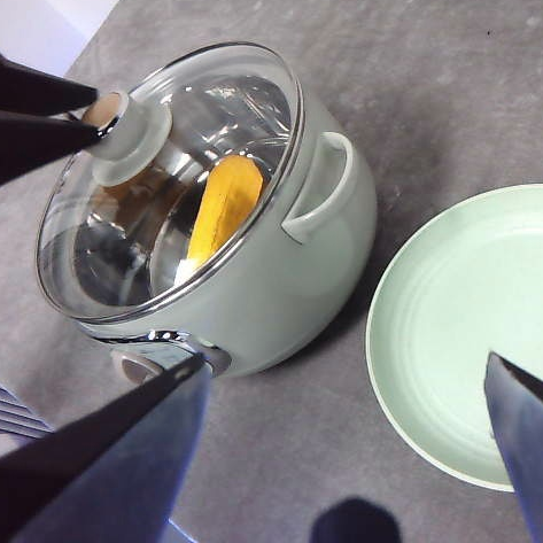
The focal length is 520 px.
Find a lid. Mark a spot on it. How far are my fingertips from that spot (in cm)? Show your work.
Where the fingertips would meet: pixel (347, 365), depth ≈ 13.4 cm
Lid: pixel (123, 210), depth ≈ 45.4 cm
Ahead = object depth - fingertip depth = 45.4 - 13.4 = 32.0 cm
Right of the fingertips ≈ -19.6 cm
Down from the fingertips ≈ -7.4 cm
Straight-line distance = √(ahead² + right² + down²) = √(32.0² + (-19.6)² + (-7.4)²) = 38.2 cm
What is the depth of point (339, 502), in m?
0.35
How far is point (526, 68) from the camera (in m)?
0.45
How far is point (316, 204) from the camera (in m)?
0.33
